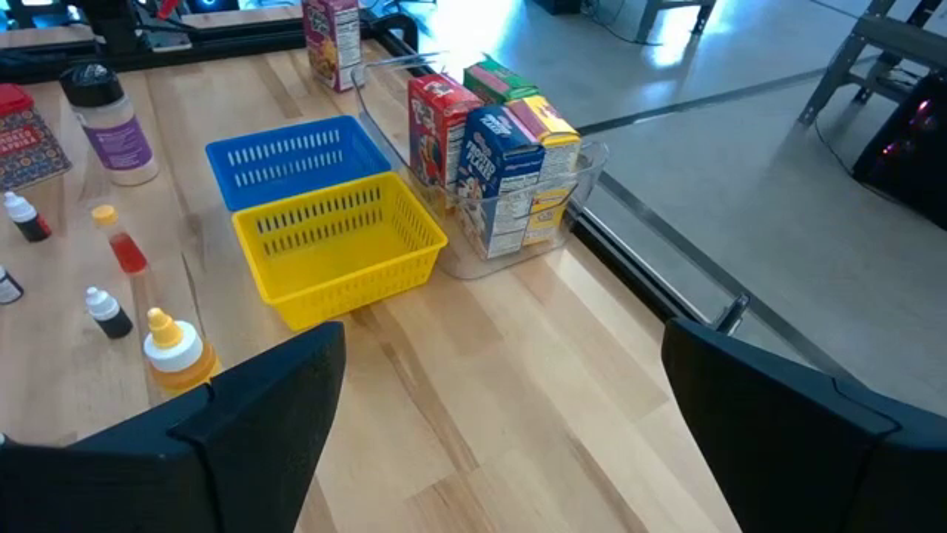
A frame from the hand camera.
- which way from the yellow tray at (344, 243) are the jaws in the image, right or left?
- Right
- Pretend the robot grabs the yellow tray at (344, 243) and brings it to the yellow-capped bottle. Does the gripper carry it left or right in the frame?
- Left
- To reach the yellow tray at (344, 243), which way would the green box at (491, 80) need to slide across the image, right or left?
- Left
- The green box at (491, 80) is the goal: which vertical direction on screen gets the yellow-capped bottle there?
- Up
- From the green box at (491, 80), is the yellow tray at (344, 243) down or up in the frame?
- Down
